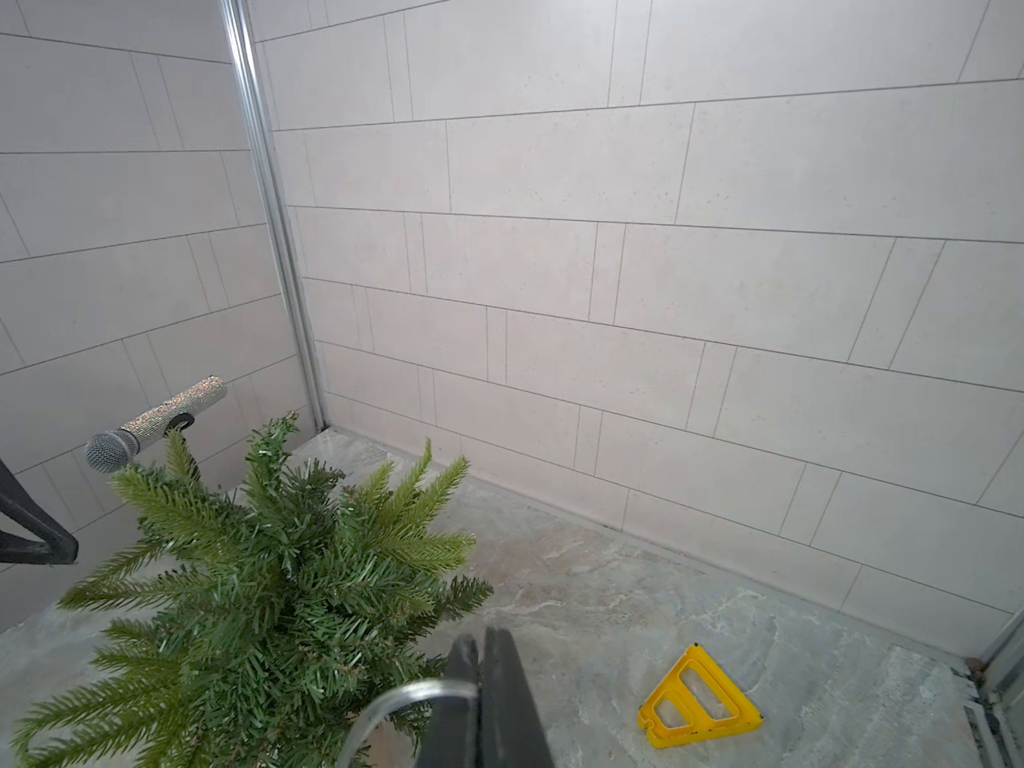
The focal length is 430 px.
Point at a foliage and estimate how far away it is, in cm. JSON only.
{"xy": [300, 596], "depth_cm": 31.3}
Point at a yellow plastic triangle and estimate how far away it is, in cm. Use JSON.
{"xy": [744, 721], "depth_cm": 47.6}
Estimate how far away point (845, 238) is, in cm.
46.4
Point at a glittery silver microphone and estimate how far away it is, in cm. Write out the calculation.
Location: (114, 448)
Edge pixels: (87, 462), (226, 391)
Size in the image = sqrt((226 - 87)^2 + (462 - 391)^2) = 156 px
Real size ≈ 22.1 cm
Distance = focal length * real size / size in the image = 430 * 22.1 / 156 = 60.9 cm
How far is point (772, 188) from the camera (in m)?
0.475
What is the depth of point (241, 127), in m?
0.779
